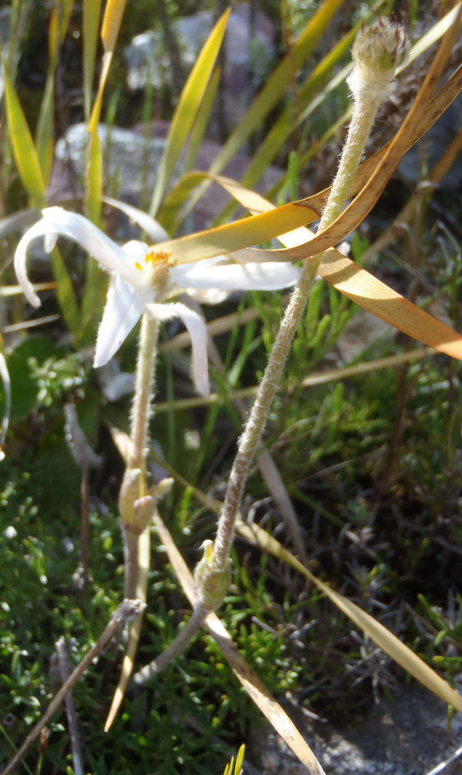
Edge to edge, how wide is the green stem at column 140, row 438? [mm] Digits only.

4

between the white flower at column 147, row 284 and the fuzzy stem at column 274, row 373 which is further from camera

white flower

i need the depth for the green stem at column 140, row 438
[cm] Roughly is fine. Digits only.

25

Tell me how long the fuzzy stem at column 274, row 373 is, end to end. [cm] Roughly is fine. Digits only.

13

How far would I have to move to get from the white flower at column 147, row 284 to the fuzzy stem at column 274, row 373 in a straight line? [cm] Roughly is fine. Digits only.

5

